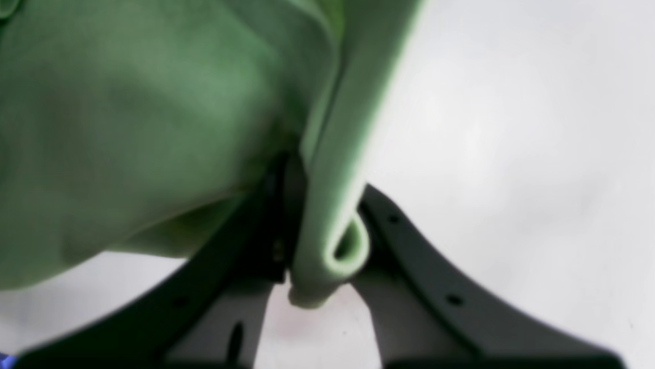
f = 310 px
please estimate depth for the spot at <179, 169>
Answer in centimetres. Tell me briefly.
I'd say 11.2cm.
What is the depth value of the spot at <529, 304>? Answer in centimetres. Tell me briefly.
It's about 17.1cm away.
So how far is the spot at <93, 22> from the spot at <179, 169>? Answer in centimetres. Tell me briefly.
5.6cm
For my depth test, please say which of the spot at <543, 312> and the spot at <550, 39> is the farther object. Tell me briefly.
That would be the spot at <543, 312>.
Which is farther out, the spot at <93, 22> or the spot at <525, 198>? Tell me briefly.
The farther one is the spot at <525, 198>.
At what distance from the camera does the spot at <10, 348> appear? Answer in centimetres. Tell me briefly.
Depth: 14.7cm.
